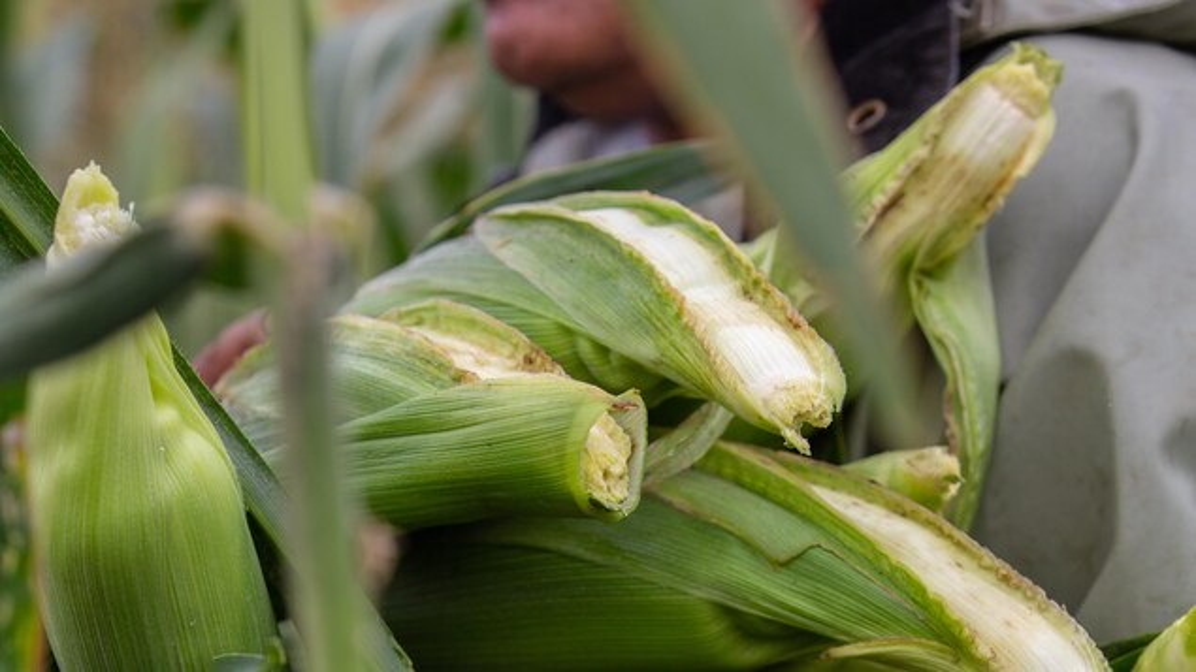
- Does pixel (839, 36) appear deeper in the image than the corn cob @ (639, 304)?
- Yes.
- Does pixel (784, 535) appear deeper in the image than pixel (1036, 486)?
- No.
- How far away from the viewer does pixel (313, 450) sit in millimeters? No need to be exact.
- 519 mm.
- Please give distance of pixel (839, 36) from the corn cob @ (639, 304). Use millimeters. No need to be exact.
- 316 mm.
